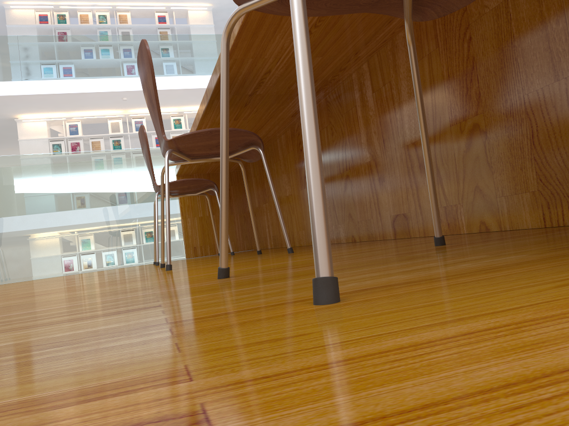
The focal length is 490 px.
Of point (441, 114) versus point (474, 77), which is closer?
point (474, 77)

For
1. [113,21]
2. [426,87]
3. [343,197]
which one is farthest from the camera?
[113,21]

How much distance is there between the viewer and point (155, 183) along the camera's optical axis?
96.0 inches

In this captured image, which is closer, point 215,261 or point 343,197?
point 215,261

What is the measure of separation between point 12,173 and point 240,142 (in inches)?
81.9

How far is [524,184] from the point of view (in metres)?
0.97

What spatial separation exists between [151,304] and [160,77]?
8.23 meters

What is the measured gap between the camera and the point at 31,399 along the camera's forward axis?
171mm

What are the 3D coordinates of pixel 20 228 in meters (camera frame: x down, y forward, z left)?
(0.09, 2.97, 1.59)

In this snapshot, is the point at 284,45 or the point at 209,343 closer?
the point at 209,343

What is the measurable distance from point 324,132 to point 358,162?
12.1 inches

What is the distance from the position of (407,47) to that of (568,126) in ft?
1.84

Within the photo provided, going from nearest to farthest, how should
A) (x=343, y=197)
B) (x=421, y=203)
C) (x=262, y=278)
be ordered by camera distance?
1. (x=262, y=278)
2. (x=421, y=203)
3. (x=343, y=197)

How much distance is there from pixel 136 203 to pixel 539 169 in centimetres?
271

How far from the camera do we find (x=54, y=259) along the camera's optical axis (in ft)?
9.89

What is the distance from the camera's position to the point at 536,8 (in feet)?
2.95

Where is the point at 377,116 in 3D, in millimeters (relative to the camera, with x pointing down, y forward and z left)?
(-296, 1505, -284)

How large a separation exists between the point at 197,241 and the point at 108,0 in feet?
24.4

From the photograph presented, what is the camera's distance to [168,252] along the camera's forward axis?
1380 millimetres

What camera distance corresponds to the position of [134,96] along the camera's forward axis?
8249 millimetres

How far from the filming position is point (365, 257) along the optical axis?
75 cm

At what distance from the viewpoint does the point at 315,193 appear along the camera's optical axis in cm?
33

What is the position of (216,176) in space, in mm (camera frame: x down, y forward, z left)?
(-251, 3344, 462)
